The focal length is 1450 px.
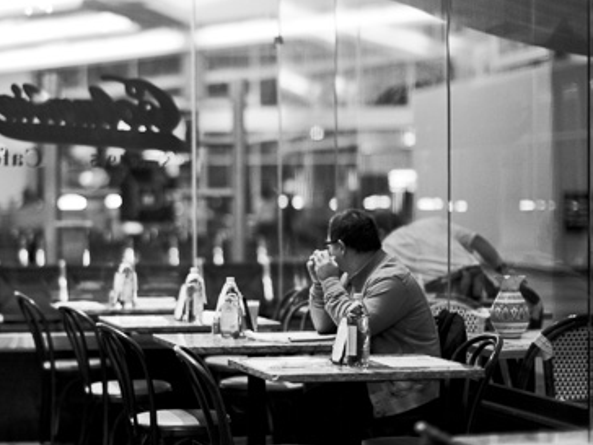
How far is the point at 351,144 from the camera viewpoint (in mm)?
10523

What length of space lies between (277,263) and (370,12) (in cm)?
211

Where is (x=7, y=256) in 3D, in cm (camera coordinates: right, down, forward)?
(-205, 24, 1022)

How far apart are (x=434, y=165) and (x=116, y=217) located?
9.51ft

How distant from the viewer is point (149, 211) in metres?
11.4

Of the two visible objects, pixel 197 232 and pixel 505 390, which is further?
pixel 197 232

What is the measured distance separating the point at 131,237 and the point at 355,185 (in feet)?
6.18

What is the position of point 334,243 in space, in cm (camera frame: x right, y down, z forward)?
(18, 10, 674)

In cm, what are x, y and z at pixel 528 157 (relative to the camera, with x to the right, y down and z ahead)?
(118, -33, 745)

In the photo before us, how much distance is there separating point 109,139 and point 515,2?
393cm

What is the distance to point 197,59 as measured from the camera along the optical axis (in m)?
10.5

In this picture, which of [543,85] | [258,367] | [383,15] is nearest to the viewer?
[258,367]

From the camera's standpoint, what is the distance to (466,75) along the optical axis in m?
8.03

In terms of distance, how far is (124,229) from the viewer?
11.1 m

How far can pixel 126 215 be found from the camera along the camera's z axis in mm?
11058

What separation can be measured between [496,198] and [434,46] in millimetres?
1270

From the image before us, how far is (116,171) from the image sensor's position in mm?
10491

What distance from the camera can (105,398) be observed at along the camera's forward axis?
25.7 ft

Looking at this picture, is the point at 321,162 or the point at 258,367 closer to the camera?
the point at 258,367

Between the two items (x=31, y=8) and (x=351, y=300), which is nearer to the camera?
(x=351, y=300)

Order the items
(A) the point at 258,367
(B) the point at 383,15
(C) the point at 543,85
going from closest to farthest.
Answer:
(A) the point at 258,367, (C) the point at 543,85, (B) the point at 383,15

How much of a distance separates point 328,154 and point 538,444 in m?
7.02

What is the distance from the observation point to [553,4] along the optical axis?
6897 mm
